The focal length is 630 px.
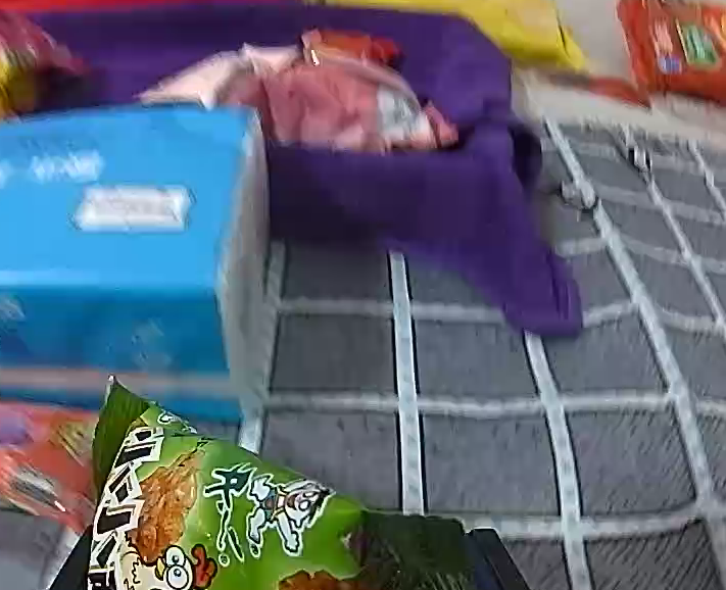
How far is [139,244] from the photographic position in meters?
0.134

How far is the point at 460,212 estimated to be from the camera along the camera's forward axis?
0.682 feet

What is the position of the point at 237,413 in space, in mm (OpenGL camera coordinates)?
(-33, -31, -161)

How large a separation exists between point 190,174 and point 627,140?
240 millimetres

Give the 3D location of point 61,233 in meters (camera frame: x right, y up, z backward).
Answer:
(-0.070, 0.016, -0.135)

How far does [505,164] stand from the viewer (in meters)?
0.205

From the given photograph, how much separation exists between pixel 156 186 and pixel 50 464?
7.3 centimetres

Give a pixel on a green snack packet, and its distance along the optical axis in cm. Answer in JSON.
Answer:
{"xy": [268, 558], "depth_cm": 7.1}

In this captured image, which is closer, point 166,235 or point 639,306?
point 166,235

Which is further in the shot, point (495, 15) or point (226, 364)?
point (495, 15)

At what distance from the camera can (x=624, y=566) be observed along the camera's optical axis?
139mm

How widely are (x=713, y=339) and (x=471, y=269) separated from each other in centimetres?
9.3

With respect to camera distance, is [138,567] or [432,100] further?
[432,100]

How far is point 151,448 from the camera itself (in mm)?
92

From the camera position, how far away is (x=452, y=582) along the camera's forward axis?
89mm

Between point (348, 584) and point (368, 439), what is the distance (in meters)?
0.094

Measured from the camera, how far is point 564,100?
35.7 centimetres

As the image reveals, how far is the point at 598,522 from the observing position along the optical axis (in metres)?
0.148
